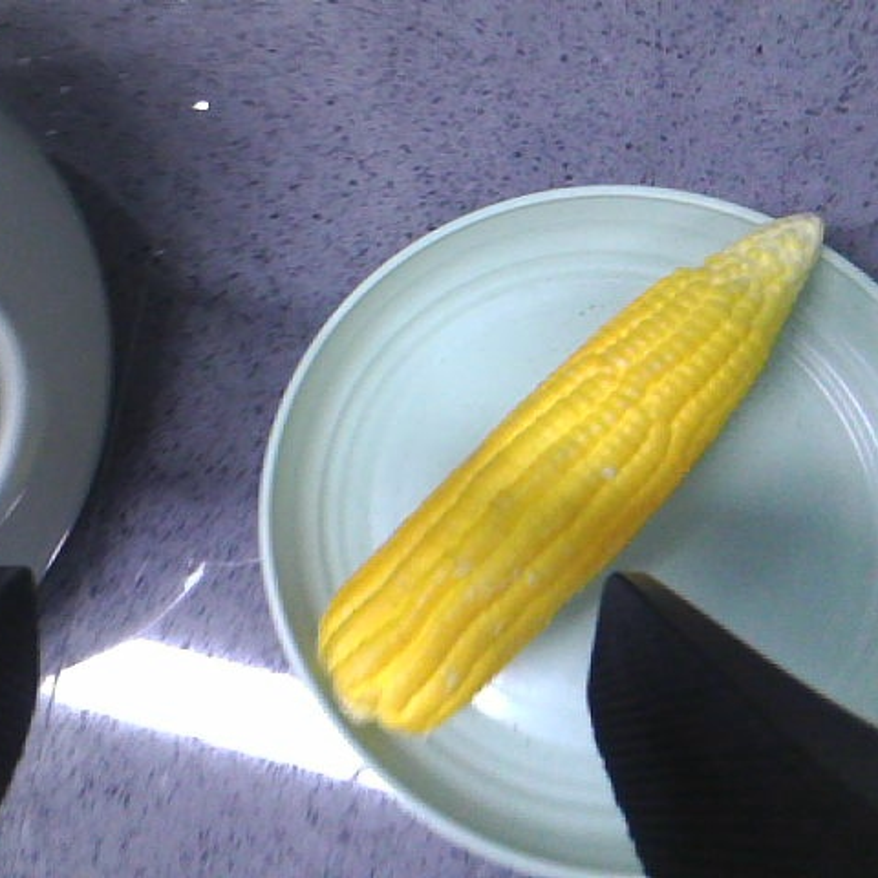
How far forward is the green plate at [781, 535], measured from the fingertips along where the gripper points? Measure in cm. 13.1 cm
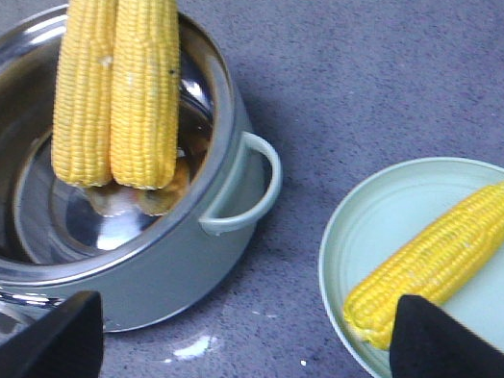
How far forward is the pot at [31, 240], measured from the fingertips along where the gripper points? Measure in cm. 26.2 cm
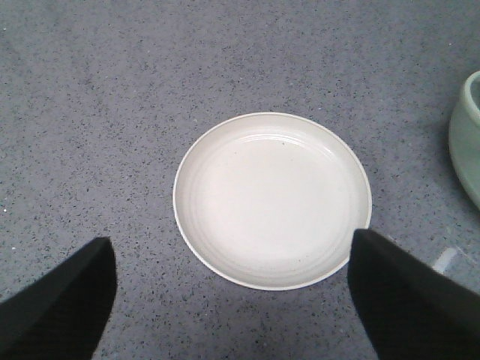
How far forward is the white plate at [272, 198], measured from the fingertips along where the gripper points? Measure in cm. 24.8 cm
